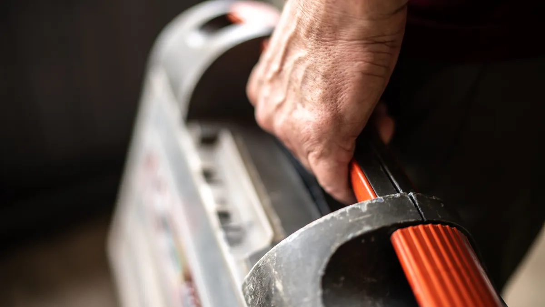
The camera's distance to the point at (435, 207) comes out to 496 millimeters.
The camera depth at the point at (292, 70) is 572 millimeters.
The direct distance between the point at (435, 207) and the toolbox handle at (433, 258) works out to 49 millimeters.
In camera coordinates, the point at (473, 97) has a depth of 676 millimeters.
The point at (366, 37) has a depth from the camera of 524 millimeters.
